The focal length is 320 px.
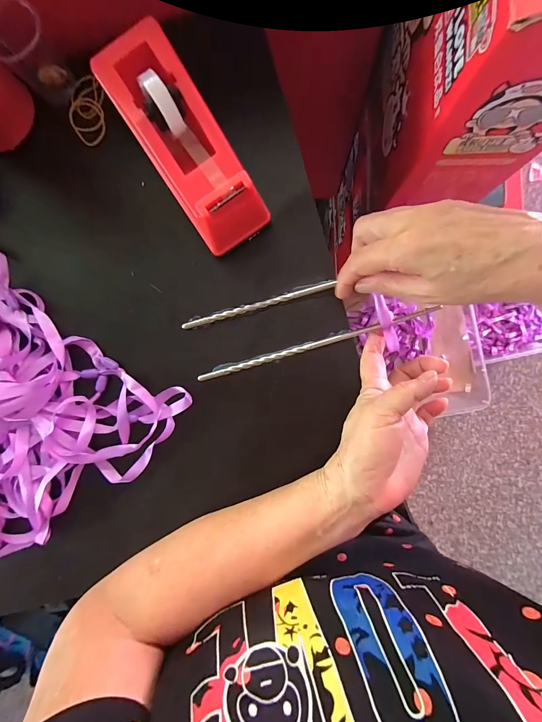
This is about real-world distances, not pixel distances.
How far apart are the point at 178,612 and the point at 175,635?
16 millimetres

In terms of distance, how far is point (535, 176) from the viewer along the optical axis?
3.392 ft

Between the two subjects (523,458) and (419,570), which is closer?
(419,570)

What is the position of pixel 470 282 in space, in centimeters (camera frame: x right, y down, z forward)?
(12.0, -4.7, 19.0)

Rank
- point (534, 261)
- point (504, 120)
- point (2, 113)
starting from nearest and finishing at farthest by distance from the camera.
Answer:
point (534, 261) < point (504, 120) < point (2, 113)

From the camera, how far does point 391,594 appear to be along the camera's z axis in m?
0.221

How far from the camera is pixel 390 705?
172 millimetres

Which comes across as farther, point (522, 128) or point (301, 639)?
point (522, 128)

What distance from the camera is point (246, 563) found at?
238 mm

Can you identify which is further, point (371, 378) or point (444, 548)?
point (444, 548)

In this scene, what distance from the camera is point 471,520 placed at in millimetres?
1036

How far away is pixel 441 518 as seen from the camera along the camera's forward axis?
1.035m

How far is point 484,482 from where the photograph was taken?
103.0 centimetres

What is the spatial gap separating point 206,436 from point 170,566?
0.105 metres

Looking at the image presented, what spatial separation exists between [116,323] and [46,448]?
14.1 centimetres

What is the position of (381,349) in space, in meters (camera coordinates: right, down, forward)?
(0.098, -0.010, 0.279)

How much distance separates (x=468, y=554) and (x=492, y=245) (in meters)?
1.229

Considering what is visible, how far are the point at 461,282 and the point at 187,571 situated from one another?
275mm

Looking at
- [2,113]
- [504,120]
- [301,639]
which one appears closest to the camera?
[301,639]

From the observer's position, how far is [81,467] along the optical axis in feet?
0.981

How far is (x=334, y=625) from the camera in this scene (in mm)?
213

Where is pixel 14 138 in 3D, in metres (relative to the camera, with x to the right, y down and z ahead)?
(-0.247, -0.215, 0.305)

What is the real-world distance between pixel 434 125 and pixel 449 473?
1059mm
